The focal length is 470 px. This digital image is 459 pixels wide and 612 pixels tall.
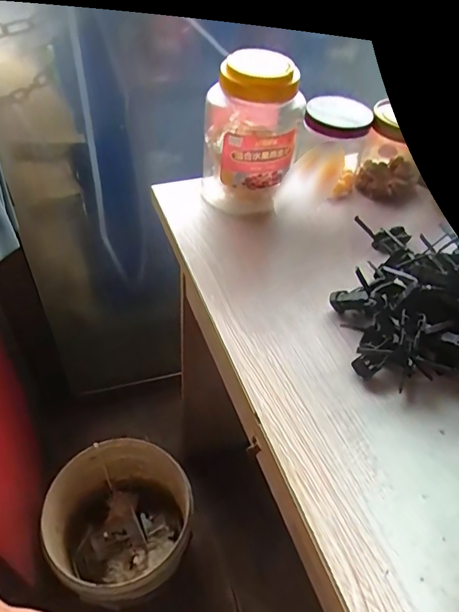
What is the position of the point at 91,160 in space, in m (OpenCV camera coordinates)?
(-0.308, -0.325, 1.040)

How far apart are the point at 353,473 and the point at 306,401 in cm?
7.1

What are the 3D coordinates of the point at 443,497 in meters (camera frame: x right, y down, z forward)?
(0.167, 0.149, 0.363)

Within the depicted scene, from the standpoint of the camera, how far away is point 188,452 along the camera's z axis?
3.647 ft

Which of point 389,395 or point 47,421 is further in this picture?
point 47,421

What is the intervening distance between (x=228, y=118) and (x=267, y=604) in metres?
0.913

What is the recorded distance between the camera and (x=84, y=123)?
0.920m

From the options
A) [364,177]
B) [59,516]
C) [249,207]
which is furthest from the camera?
[59,516]

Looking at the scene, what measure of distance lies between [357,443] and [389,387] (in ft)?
0.213

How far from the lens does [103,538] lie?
95.4 centimetres

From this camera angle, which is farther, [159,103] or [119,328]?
[119,328]

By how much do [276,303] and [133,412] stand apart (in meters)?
0.805

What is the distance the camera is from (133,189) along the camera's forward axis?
4.208ft

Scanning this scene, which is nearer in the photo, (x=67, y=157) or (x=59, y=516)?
(x=59, y=516)

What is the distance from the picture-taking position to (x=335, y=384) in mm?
429

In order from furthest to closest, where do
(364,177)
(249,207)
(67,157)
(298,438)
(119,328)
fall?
(119,328), (67,157), (364,177), (249,207), (298,438)

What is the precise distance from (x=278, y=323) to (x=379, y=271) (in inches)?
5.13

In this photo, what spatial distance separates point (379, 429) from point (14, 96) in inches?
31.92

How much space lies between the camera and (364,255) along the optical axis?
0.559 m

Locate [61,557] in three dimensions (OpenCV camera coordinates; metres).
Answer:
(-0.316, 0.474, 0.877)

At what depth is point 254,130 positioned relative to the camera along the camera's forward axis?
0.559 meters

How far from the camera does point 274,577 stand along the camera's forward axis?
959 millimetres

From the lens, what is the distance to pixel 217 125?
560mm
